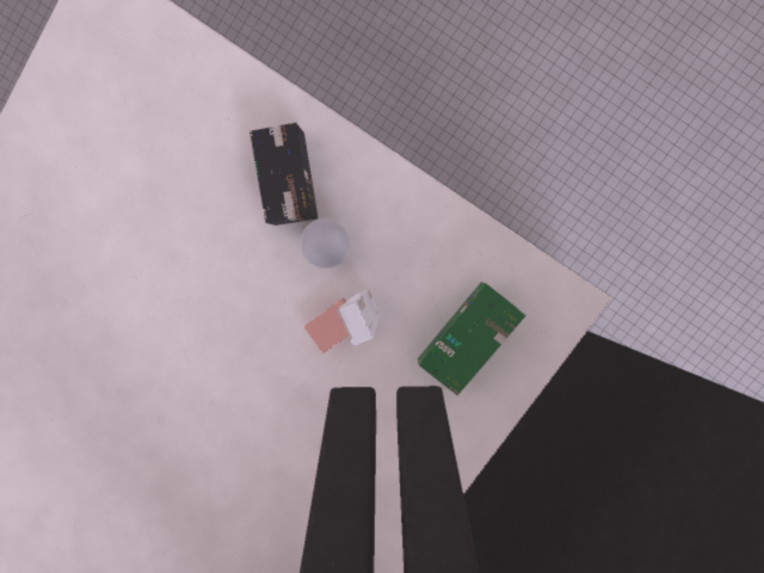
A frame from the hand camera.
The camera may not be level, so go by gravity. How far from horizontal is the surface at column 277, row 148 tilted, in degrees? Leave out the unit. 0
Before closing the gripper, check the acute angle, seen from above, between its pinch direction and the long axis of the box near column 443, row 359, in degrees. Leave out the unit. 51
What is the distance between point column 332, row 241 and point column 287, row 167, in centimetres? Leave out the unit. 10.0
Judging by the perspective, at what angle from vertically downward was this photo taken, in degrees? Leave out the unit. 6
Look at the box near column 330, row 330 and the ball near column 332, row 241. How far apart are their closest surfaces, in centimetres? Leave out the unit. 3.9
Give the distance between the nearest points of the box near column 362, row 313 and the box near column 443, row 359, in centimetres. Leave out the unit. 6.8
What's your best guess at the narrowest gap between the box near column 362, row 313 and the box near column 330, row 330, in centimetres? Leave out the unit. 0.5
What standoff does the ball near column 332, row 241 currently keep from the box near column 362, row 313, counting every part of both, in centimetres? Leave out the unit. 4.0
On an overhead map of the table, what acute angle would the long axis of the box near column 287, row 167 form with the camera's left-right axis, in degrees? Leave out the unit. 81
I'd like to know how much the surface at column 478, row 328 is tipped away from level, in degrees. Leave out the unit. 0
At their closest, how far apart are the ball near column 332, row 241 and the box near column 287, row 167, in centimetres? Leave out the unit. 0.6
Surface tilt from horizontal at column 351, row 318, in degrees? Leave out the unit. 0
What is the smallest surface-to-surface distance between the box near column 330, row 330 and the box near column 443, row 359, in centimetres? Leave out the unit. 8.0
